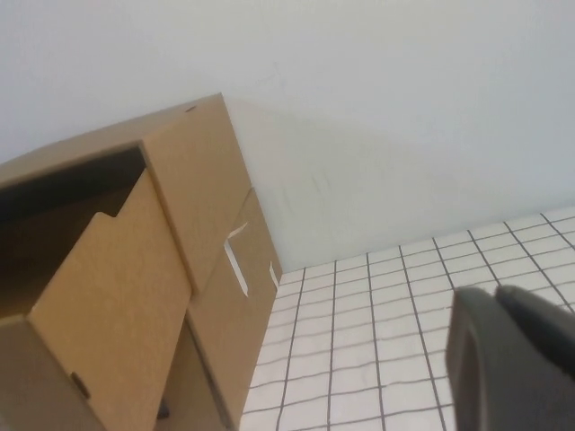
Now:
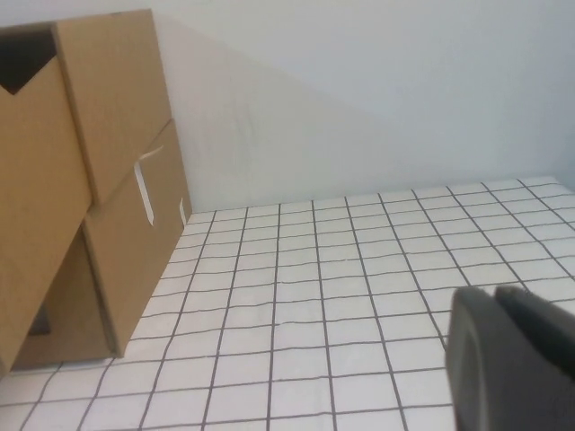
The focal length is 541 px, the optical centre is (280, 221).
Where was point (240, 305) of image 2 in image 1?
[343, 368]
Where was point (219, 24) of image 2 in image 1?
[285, 95]
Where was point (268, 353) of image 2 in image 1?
[378, 418]
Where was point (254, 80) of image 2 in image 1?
[325, 139]
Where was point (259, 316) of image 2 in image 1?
[363, 378]
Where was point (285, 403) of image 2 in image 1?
out of view
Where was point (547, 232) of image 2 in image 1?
out of view
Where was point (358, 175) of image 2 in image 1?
[444, 214]
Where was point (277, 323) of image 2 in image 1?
[383, 385]
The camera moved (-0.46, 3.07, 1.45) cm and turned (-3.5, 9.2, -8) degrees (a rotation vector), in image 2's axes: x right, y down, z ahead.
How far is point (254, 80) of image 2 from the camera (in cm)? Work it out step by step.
Same point in image 1: (325, 139)
Lens distortion: small
Corrected for the turn = (325, 139) rotated by (3.5, -9.2, 8) degrees = (252, 106)
Parallax in y = 106 - 80 = 26 px
Pixels from centre = 106 - 221 = -115 px
Depth = (focal length · move down - pixels from centre · move ahead) / parallax = (541 · 3.07 - (-115) · 1.45) / 26 = (1660.87 - (-166.75)) / 26 = 1827.62 / 26 = 70.3 cm
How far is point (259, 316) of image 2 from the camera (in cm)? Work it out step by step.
Same point in image 1: (363, 378)
Lens distortion: small
Corrected for the turn = (363, 378) rotated by (3.5, -9.2, 8) degrees = (255, 345)
Parallax in y = 345 - 316 = 29 px
Pixels from centre = 345 - 221 = 124 px
Depth = (focal length · move down - pixels from centre · move ahead) / parallax = (541 · 3.07 - 124 · 1.45) / 29 = (1660.87 - 179.8) / 29 = 1481.07 / 29 = 51.1 cm
